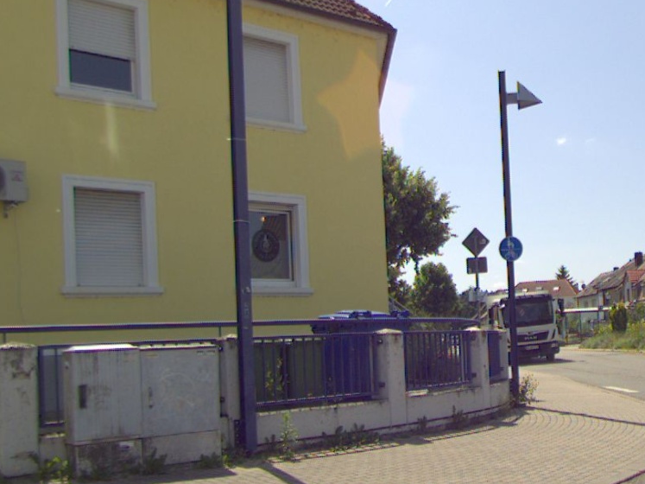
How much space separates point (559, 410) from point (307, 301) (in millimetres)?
6114

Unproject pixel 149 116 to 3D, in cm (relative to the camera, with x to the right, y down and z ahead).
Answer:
(-282, -201, 1536)

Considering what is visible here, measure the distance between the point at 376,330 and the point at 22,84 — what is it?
716cm

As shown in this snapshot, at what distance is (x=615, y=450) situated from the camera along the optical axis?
8.12 meters

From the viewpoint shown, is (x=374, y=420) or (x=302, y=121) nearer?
(x=374, y=420)

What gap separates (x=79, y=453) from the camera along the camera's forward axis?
811 centimetres

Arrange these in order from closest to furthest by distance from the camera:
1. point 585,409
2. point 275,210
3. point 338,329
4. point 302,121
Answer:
point 338,329, point 585,409, point 302,121, point 275,210

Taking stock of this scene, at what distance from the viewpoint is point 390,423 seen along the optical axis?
34.4 ft

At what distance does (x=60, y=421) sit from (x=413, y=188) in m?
40.7

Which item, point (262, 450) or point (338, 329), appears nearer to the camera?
point (262, 450)

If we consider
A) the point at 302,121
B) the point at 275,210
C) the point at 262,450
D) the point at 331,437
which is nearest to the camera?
the point at 262,450

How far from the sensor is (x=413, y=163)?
4855 centimetres

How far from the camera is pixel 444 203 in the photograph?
4815 cm

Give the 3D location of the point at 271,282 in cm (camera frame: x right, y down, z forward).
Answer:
(-89, 73, 1622)

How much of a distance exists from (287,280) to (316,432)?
669cm

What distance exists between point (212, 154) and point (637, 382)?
31.1ft

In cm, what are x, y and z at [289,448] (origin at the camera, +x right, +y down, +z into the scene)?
(-34, 215, 933)

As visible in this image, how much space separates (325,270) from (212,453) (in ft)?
27.7

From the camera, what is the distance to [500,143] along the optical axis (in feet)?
48.5

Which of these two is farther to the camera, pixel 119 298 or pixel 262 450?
pixel 119 298

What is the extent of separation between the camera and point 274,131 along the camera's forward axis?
16.7 meters

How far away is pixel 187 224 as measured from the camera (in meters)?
15.5

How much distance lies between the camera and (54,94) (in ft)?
47.8
